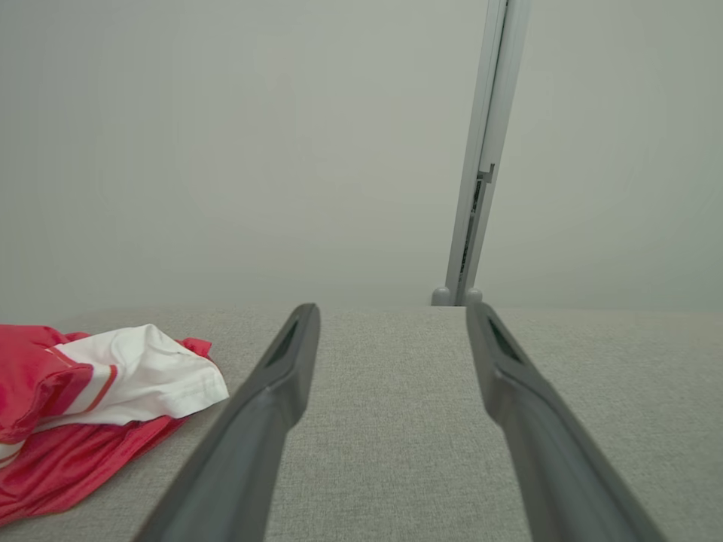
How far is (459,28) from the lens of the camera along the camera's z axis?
1.940 ft

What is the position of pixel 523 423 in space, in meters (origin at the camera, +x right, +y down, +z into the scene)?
(0.030, 0.029, 0.065)

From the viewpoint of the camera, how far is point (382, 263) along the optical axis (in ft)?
2.454

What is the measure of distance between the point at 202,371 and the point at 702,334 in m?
0.545

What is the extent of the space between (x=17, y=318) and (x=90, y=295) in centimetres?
16.2

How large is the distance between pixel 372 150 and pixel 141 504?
59.1 centimetres

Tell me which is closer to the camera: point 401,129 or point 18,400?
point 18,400

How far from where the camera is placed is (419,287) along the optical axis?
772 mm

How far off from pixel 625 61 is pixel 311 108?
552 millimetres

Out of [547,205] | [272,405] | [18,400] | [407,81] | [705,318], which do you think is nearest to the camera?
[272,405]

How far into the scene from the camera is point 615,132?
0.647 meters

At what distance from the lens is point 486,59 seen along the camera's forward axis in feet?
1.998

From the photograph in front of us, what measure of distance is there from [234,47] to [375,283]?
46.5 centimetres

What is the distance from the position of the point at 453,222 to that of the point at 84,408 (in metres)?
0.632

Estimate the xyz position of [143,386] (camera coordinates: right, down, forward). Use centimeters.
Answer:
(-13.2, 7.0, 23.2)

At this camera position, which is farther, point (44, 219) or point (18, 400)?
point (44, 219)

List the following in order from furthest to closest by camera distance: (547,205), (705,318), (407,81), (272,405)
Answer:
(547,205), (407,81), (705,318), (272,405)

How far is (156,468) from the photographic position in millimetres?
227

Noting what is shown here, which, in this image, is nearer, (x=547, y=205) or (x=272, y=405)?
(x=272, y=405)

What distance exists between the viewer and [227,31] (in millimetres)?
593

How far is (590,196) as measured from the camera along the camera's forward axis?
0.694m

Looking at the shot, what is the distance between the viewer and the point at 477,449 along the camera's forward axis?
235mm

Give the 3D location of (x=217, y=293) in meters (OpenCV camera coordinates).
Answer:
(-0.286, 0.047, 0.769)
